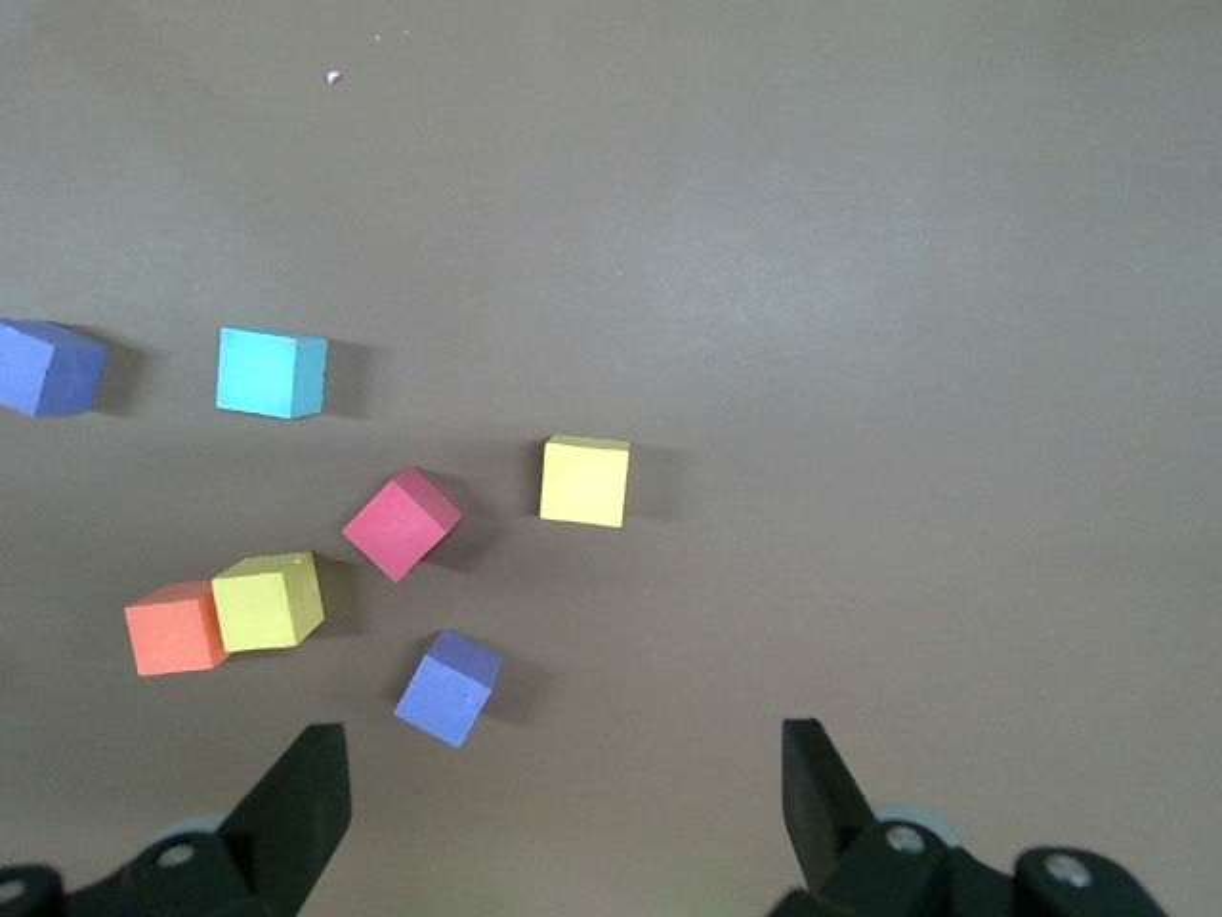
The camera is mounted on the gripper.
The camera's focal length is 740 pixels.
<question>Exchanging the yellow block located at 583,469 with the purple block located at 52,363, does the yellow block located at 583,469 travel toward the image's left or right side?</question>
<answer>left</answer>
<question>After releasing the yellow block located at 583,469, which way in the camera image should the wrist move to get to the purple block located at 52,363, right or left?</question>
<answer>left</answer>
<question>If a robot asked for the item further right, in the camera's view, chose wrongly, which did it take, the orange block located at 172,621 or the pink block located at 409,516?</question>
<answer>the orange block</answer>
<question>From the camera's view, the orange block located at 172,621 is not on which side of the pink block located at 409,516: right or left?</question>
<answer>right</answer>
